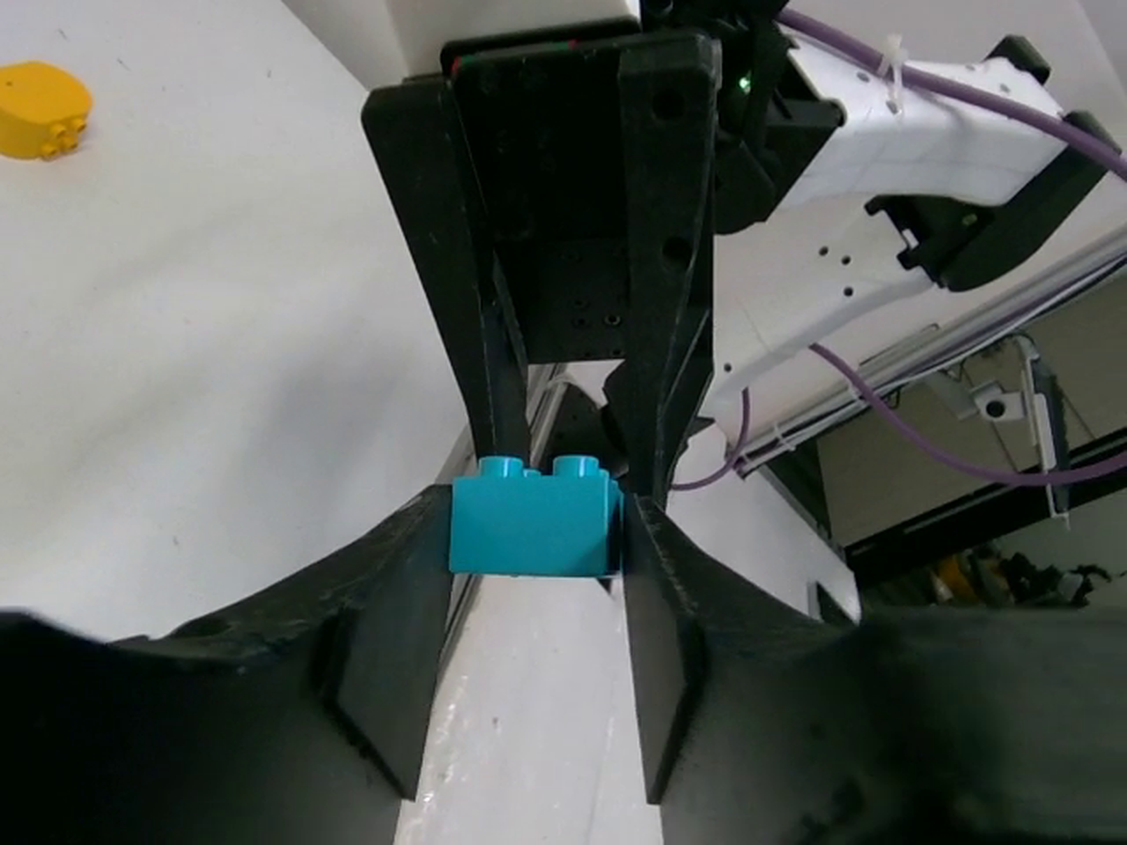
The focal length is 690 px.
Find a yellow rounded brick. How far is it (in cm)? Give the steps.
Location: (39, 85)
Edge pixels: (46, 64), (46, 159)
Size in the image = 159 - 64 = 95 px
Physical size: about 5.8 cm
Depth = focal length * physical size / size in the image = 690 * 5.8 / 95 = 42.1 cm
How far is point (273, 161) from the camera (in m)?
0.577
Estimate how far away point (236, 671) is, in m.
0.052
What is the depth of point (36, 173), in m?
0.413
